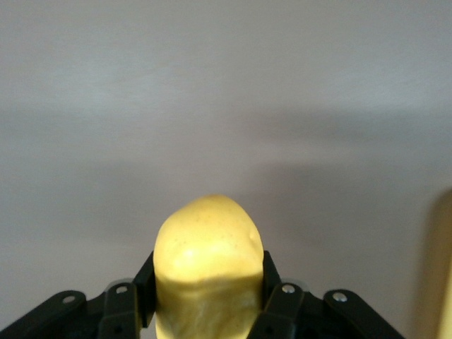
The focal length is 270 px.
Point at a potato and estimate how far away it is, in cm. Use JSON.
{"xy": [209, 250], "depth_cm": 12.1}
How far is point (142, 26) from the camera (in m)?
0.262
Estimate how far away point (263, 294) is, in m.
0.138
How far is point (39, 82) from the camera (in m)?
0.277
